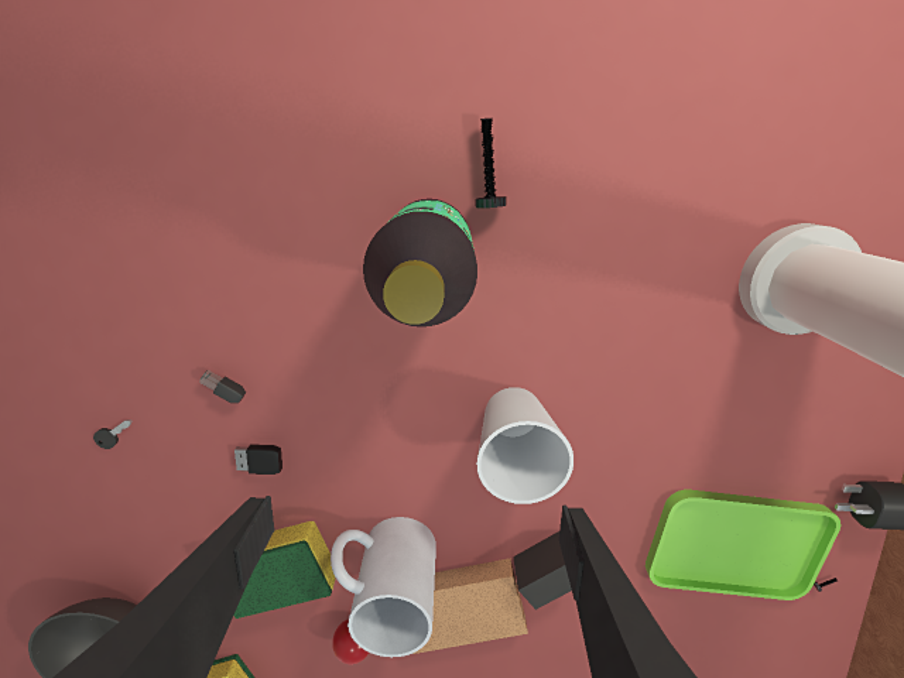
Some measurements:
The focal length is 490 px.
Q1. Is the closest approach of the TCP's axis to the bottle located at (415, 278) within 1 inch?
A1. no

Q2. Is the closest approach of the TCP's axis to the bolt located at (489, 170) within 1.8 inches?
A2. no

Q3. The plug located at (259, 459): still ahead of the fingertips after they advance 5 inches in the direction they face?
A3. yes

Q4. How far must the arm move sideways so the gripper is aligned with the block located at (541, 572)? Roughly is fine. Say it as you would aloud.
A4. four inches to the right

